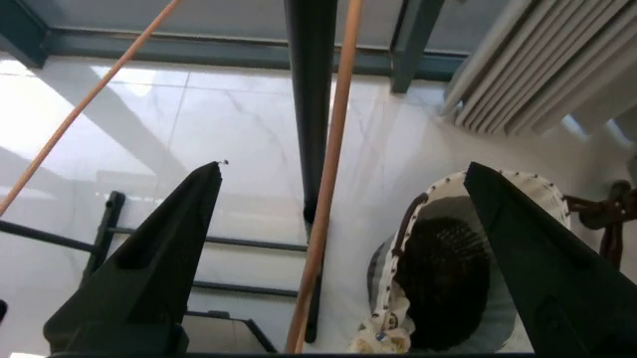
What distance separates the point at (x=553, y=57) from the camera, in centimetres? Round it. ~90 centimetres
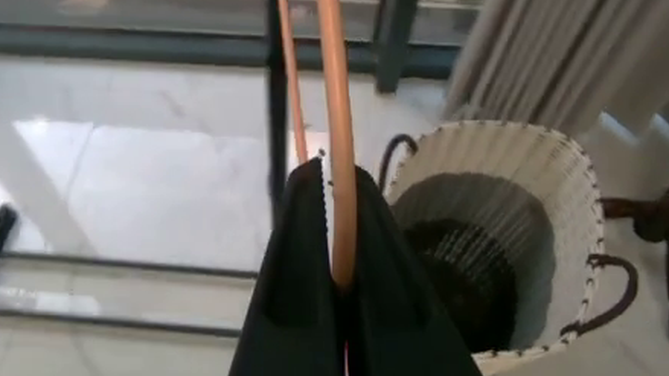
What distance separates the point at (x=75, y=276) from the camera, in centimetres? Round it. ~115 centimetres
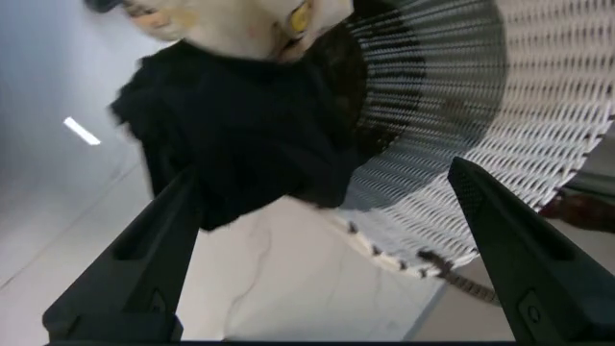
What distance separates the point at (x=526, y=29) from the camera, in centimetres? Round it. ~45 centimetres
